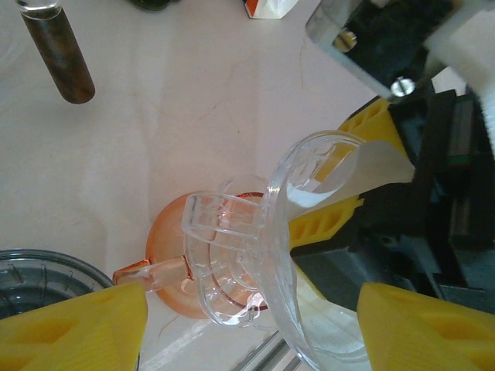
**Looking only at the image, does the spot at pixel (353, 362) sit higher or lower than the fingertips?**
lower

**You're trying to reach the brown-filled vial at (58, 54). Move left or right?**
left

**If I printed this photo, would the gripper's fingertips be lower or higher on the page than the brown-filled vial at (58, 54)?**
lower

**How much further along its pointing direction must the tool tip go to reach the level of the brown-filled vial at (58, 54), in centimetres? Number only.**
11.9

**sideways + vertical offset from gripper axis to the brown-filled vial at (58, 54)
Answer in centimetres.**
left by 11.2, then up by 6.5

